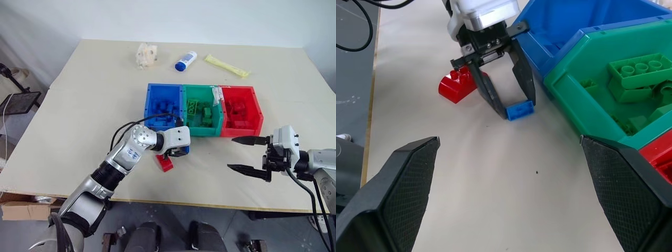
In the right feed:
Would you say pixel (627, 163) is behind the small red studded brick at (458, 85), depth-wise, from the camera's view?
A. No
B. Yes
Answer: A
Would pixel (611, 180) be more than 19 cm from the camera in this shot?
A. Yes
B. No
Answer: B
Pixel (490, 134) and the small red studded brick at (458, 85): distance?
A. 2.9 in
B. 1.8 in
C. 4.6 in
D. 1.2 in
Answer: A
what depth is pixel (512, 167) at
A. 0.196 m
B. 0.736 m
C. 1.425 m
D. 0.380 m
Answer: A
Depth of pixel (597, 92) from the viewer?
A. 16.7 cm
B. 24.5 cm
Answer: B
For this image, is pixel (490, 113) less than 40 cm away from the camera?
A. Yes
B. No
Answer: A
